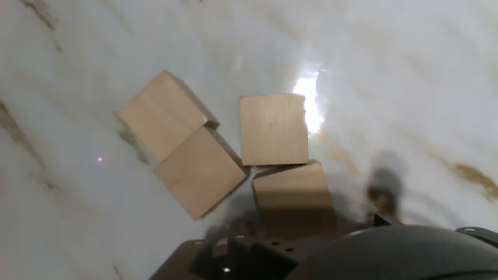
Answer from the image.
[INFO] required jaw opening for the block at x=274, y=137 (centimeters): 4.6
